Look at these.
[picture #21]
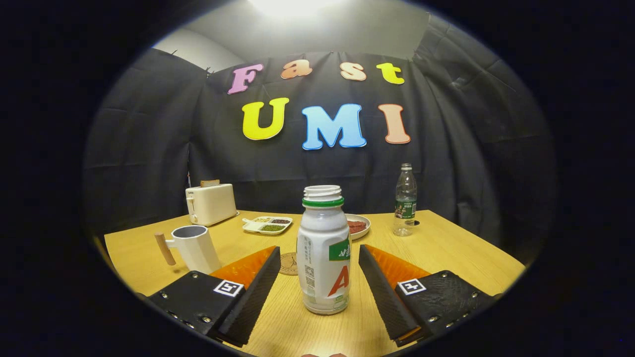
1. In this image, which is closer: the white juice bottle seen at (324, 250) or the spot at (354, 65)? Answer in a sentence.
That's the white juice bottle seen at (324, 250).
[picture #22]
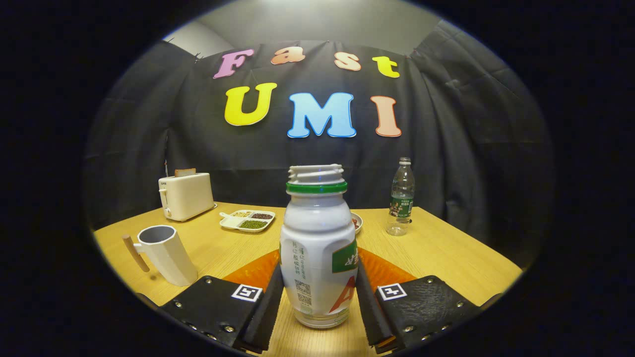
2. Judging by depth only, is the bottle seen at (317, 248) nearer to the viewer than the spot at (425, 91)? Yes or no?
yes
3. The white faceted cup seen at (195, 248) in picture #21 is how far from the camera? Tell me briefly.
Approximately 190 millimeters.
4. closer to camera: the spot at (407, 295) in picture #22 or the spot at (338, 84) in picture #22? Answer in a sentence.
That would be the spot at (407, 295) in picture #22.
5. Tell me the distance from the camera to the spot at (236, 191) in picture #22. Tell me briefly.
781 millimeters or so.
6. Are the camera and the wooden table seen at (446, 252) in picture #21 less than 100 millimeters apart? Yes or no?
no
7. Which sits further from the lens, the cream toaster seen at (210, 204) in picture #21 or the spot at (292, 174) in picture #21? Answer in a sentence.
That's the spot at (292, 174) in picture #21.
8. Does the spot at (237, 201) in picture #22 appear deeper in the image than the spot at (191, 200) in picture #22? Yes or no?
yes
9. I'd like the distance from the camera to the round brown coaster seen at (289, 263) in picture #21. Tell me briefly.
Looks like 291 millimeters.
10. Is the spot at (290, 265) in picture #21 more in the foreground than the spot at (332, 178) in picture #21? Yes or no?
yes
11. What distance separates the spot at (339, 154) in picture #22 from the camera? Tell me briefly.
Depth: 790 millimeters.
